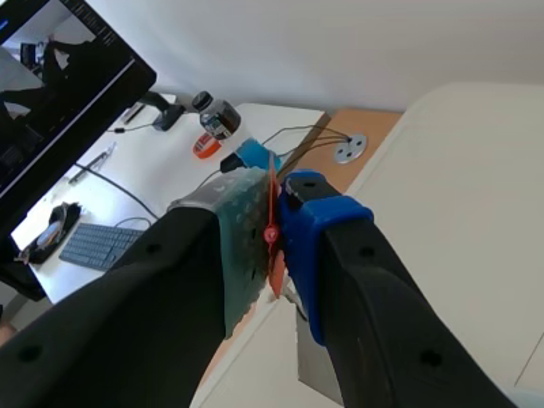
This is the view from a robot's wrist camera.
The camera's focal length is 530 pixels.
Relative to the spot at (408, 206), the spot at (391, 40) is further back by 12.6 inches.
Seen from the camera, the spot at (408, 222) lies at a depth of 19.9 inches.
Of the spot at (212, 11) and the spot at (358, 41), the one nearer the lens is the spot at (358, 41).
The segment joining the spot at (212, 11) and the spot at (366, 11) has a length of 18.1 inches.
